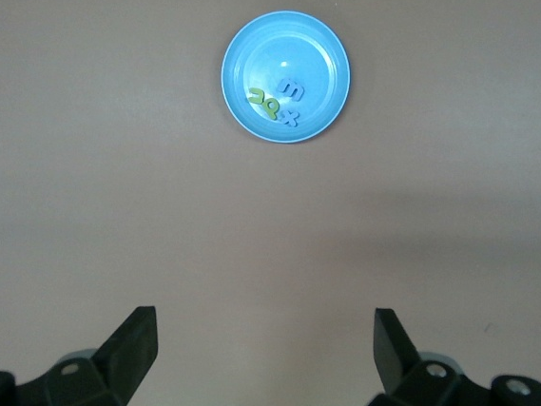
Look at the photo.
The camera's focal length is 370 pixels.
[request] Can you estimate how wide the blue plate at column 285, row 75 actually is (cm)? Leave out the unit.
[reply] 20.0
